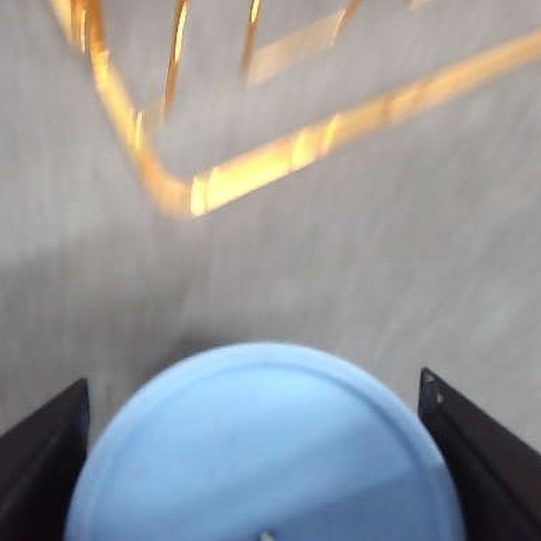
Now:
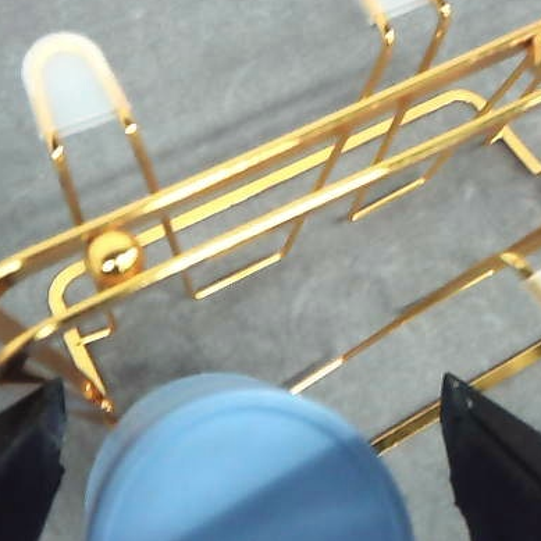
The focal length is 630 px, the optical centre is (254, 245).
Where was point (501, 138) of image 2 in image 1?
out of view
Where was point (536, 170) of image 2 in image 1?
out of view
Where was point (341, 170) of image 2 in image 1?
out of view
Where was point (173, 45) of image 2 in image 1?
out of view
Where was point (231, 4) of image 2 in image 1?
out of view
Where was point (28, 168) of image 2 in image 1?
out of view
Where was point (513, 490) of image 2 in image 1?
on the gripper
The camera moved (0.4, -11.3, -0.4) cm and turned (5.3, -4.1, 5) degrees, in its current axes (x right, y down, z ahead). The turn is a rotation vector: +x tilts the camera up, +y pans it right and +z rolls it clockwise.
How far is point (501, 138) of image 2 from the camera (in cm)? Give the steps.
Match in image 1: out of view, so can't triangulate
Depth: about 31.4 cm
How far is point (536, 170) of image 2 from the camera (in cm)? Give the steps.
Match in image 1: out of view, so can't triangulate
Depth: about 30.7 cm
